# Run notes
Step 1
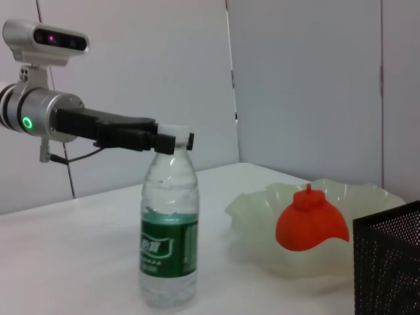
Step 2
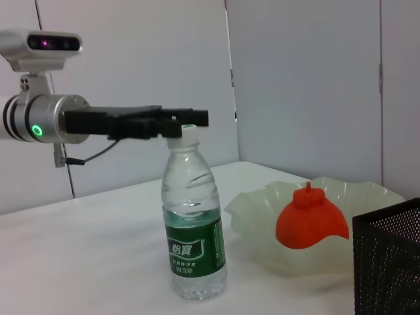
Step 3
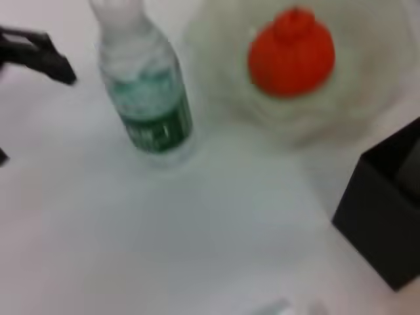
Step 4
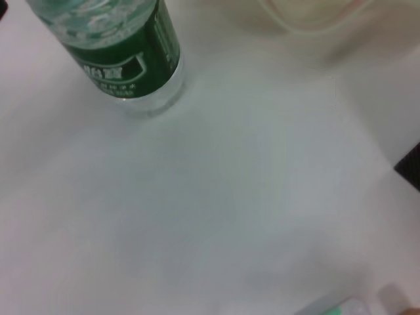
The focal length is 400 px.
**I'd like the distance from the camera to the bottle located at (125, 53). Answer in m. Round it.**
about 0.20 m

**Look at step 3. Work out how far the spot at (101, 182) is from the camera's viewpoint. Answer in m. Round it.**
about 0.40 m

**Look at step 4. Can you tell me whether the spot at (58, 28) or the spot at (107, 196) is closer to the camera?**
the spot at (58, 28)

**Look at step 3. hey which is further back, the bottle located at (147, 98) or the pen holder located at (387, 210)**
the bottle

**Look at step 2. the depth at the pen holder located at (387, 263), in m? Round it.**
about 0.28 m

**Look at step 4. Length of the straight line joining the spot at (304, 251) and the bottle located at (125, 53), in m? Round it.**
about 0.15 m

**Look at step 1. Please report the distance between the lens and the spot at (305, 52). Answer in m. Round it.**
about 0.73 m

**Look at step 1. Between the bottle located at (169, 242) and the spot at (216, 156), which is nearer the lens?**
the bottle located at (169, 242)

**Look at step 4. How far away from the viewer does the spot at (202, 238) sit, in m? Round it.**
about 0.24 m

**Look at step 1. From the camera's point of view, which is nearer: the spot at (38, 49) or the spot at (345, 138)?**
the spot at (38, 49)

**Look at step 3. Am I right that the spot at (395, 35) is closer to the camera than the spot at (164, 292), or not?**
no

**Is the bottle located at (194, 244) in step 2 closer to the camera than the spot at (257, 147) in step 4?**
no

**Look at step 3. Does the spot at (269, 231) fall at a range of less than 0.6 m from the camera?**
yes

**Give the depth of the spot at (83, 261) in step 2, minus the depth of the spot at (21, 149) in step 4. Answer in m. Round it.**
0.26 m

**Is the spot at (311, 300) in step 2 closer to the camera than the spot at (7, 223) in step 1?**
yes

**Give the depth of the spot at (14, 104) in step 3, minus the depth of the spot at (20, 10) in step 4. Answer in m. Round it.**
0.17 m

